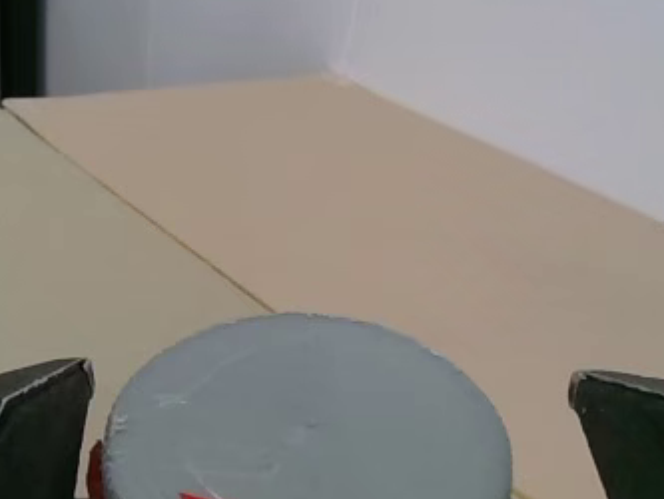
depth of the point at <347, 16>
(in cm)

Close to 83 centimeters.

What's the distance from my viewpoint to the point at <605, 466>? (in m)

About 0.09 meters.

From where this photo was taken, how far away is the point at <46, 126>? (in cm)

I'd say 61 centimeters.

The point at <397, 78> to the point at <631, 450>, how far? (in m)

roughly 0.75 meters

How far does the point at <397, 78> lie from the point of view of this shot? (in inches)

The camera is 32 inches from the point at <397, 78>.

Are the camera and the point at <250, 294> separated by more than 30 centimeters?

yes

